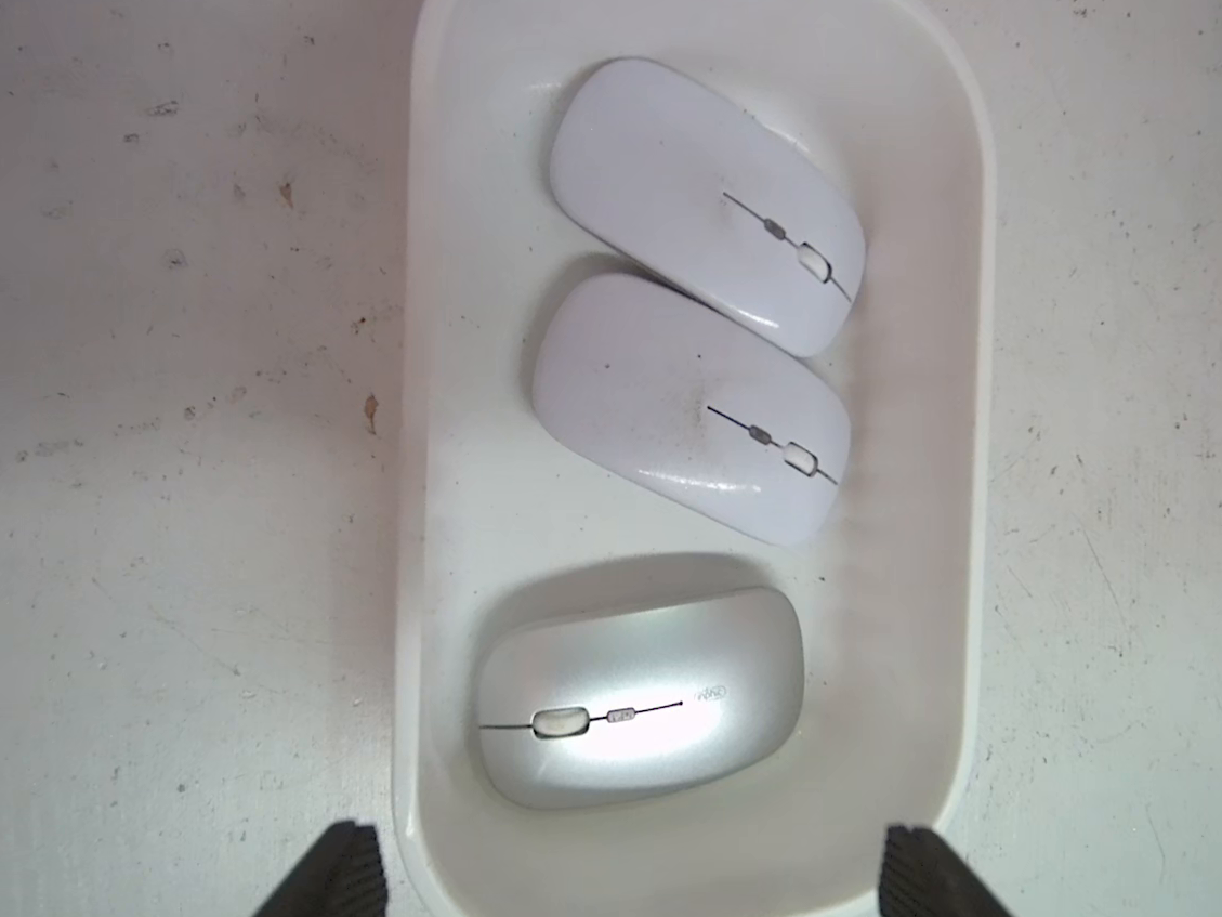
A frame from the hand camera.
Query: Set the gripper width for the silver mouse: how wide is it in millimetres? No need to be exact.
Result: 55
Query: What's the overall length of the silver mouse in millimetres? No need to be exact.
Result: 107
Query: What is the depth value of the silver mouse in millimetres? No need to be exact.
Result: 221
